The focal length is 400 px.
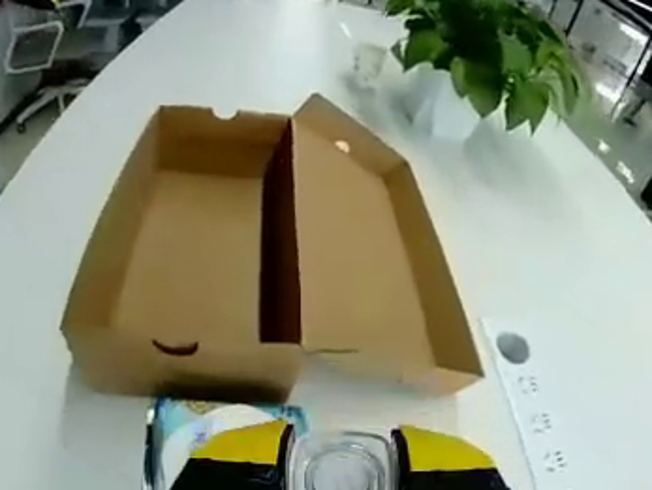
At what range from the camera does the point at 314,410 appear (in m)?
0.291

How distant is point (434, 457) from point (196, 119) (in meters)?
0.416

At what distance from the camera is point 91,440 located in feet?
0.751

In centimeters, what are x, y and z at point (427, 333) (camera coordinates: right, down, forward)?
(9.3, 8.2, 35.4)

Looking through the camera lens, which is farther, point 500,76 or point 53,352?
point 500,76

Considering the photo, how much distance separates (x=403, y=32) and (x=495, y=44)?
919 millimetres

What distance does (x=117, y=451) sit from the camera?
23.0 centimetres

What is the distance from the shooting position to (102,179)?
0.423 metres

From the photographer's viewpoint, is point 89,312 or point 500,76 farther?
point 500,76

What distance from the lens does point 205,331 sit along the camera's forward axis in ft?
1.040

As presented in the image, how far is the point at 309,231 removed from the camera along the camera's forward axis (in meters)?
0.305

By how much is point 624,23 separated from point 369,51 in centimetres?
580.9

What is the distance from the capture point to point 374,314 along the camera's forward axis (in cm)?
31.8

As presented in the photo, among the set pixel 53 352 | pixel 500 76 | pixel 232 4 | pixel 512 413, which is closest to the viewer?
pixel 53 352

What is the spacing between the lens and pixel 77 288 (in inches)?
8.67

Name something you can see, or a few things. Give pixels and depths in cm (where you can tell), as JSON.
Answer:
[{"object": "round clear cap", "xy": [344, 485]}, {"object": "box", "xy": [372, 252], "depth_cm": 37.1}, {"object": "blue pack", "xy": [194, 438]}, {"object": "round socket", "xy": [513, 348], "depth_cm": 37.1}]

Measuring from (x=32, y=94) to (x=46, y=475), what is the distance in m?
2.321

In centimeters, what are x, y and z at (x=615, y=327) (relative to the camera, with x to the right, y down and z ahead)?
(38.8, 11.3, 42.4)
